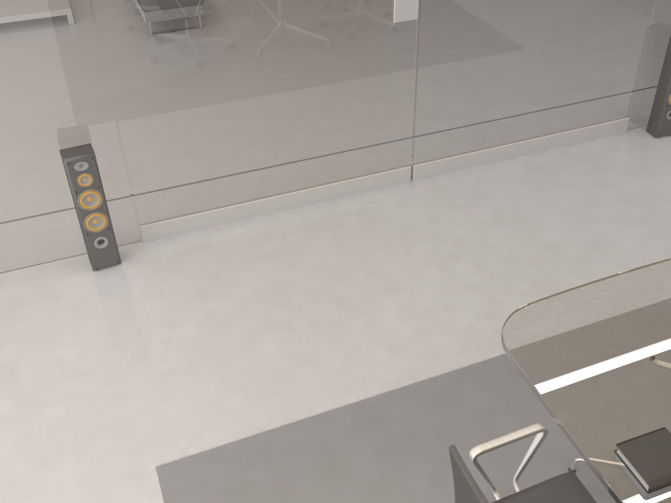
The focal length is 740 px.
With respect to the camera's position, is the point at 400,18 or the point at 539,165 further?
the point at 539,165

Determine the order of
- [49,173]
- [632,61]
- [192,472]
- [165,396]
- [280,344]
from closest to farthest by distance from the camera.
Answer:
[192,472], [165,396], [280,344], [49,173], [632,61]

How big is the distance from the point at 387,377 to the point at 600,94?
273 centimetres

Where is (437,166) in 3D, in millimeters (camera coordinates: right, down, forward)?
(660, -551, 4782)

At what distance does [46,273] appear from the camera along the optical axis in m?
4.10

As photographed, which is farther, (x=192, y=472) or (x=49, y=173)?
(x=49, y=173)

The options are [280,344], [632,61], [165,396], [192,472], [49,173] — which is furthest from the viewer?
[632,61]

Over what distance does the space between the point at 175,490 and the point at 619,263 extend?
2.60m

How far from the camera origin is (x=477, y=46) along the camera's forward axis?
4375 millimetres

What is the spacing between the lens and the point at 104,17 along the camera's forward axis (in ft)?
11.6

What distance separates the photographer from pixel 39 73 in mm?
3576

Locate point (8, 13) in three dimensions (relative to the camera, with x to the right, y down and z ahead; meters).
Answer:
(-1.47, -1.07, 3.38)

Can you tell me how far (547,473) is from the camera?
9.86 feet

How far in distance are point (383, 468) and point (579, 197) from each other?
238 cm

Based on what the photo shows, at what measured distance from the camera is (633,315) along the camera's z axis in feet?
8.78

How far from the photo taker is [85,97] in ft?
12.2

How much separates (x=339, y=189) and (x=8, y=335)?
2012 mm

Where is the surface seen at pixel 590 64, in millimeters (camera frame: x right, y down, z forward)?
(1669, -1220, 4779)

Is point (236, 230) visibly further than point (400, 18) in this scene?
Yes

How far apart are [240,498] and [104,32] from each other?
2227 mm

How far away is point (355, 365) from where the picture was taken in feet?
11.5

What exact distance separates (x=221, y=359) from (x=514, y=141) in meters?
2.53

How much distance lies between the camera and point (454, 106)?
4.57 m
